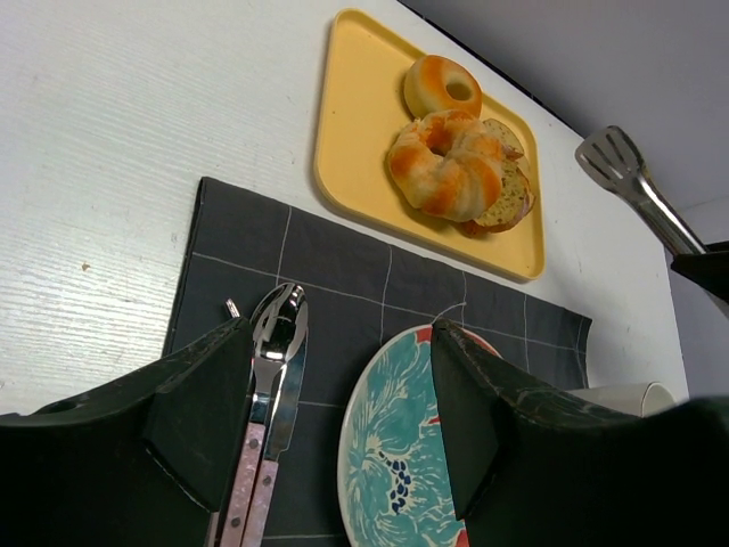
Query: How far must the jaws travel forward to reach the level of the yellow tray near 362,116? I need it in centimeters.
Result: 30.6 cm
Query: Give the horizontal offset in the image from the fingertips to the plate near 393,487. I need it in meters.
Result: right: 0.034 m
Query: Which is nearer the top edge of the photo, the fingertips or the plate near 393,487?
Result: the fingertips
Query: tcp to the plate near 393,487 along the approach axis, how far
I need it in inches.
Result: 0.4 in
